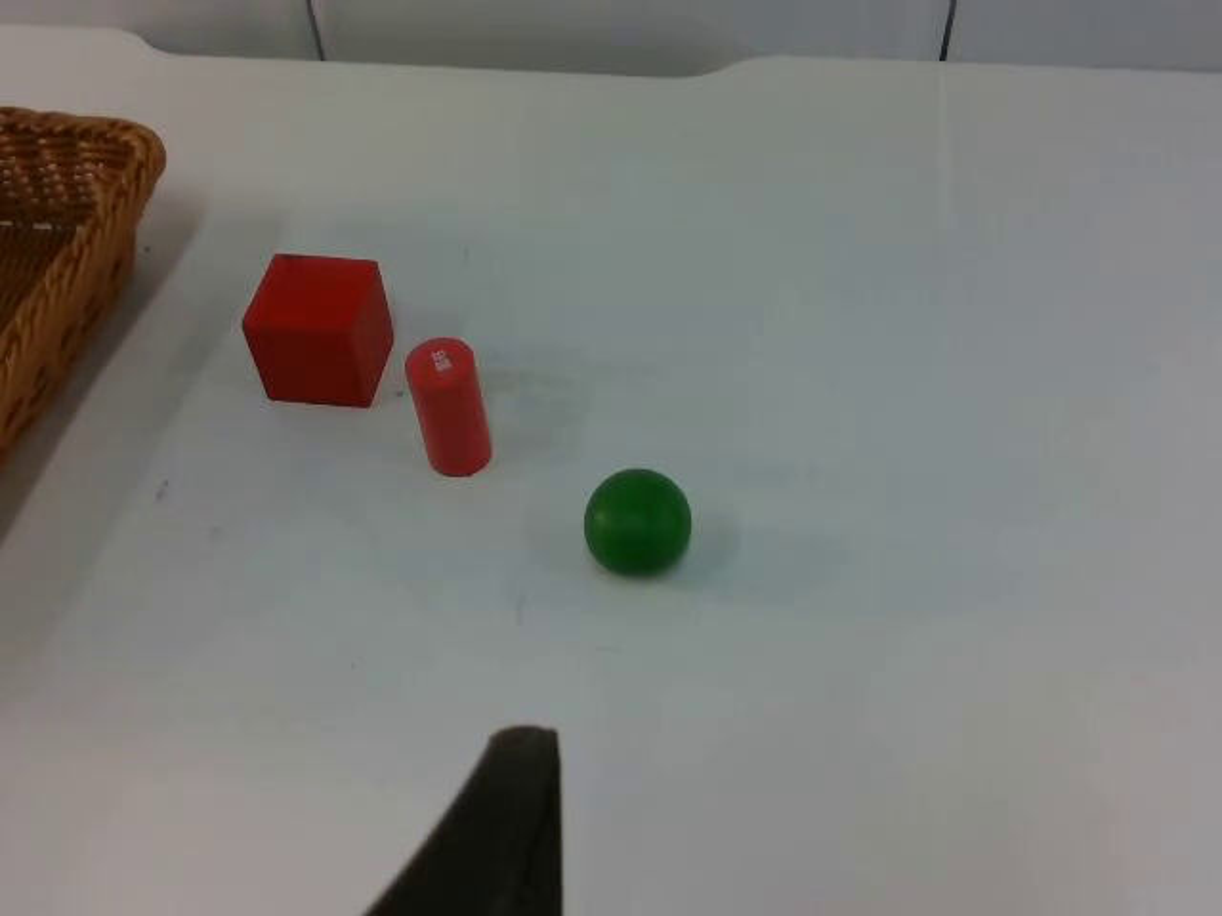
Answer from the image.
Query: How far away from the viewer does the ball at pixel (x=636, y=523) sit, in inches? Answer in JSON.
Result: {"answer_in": 17.5}
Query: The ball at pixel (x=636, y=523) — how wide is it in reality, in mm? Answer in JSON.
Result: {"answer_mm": 42}
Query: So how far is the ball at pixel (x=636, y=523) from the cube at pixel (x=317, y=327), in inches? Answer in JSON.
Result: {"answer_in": 6.6}
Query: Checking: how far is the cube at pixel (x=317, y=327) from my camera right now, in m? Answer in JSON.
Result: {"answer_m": 0.499}
